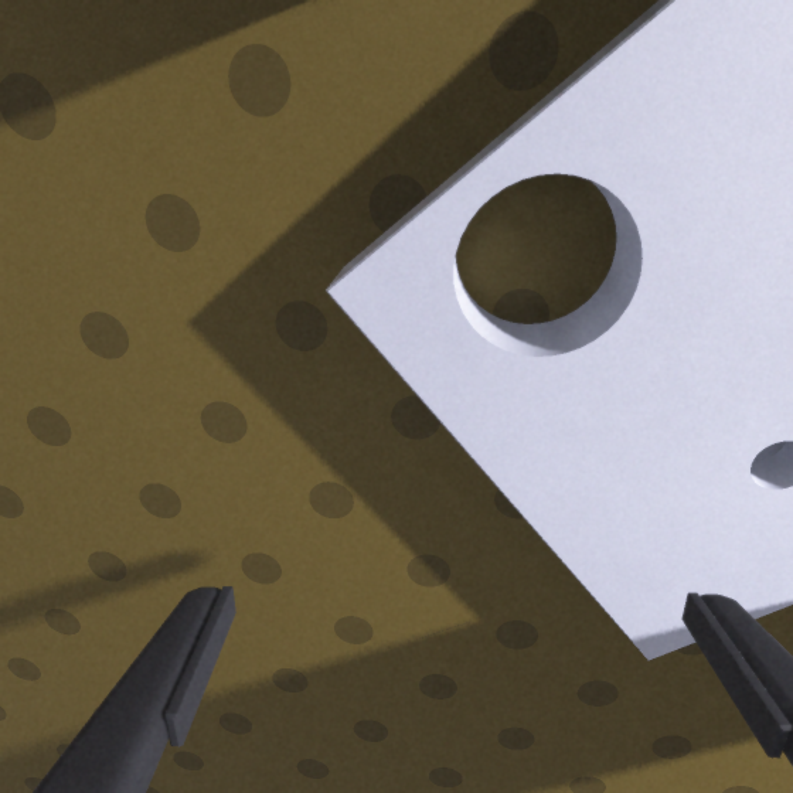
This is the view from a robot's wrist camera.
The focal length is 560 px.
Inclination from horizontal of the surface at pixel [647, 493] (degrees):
0 degrees
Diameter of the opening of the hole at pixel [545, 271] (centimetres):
4.0 cm
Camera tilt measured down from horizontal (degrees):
62 degrees
